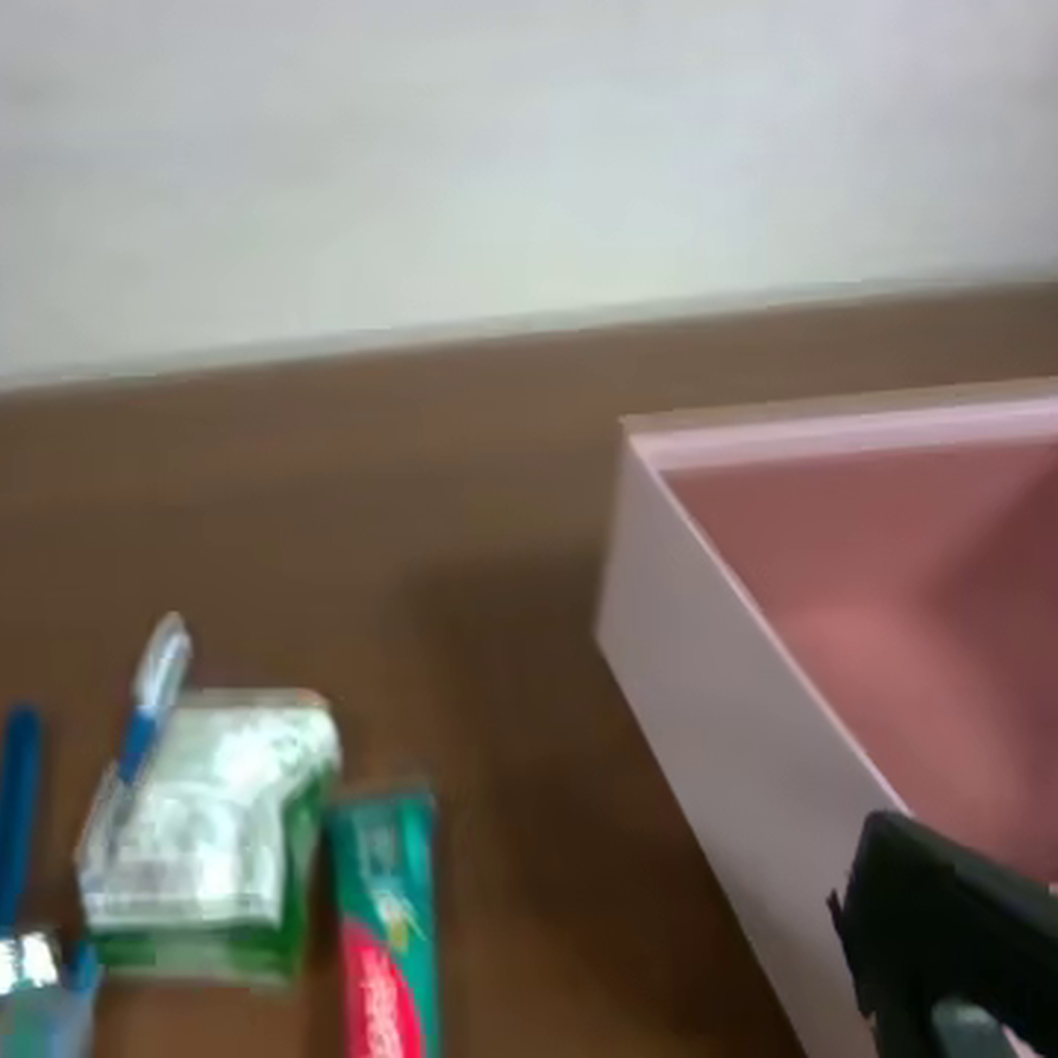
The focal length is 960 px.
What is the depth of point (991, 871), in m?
0.077
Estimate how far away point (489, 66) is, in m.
0.547
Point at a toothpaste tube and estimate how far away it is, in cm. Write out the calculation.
Location: (380, 827)
Endpoints: (342, 926), (433, 923)
Span in the image = √((433 − 342)² + (926 − 923)²) = 91 px
Physical span ≈ 2.5 cm
Depth = focal length × physical span / span in the image = 960 × 2.5 / 91 = 26.4 cm
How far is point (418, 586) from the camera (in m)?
0.410
